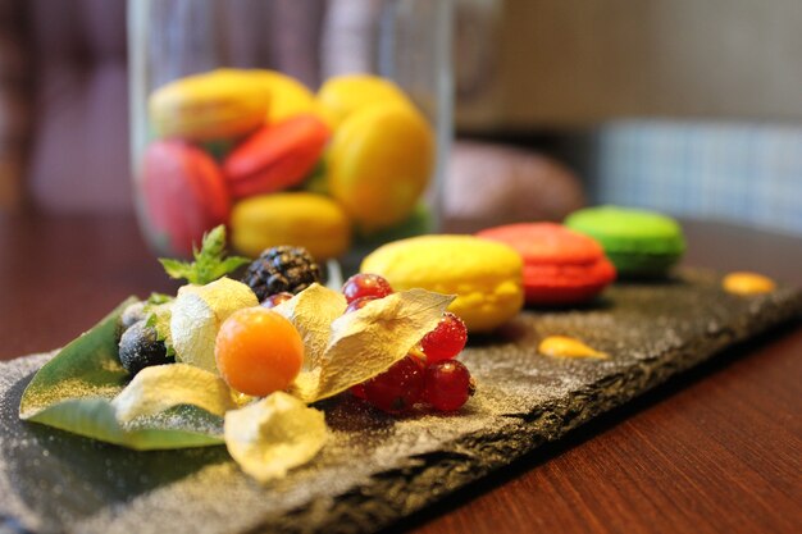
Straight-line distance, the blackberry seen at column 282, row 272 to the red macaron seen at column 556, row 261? 108 millimetres
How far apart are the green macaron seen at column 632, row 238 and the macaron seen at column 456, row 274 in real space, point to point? 114 millimetres
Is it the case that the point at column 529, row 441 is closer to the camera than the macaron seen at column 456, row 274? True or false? true
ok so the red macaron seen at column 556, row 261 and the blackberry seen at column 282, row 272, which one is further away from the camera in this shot the red macaron
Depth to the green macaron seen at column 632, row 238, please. 489 millimetres
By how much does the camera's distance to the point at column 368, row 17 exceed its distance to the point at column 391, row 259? 116 millimetres
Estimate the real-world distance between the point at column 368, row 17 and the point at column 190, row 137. 95 millimetres
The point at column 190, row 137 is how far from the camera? 464 millimetres
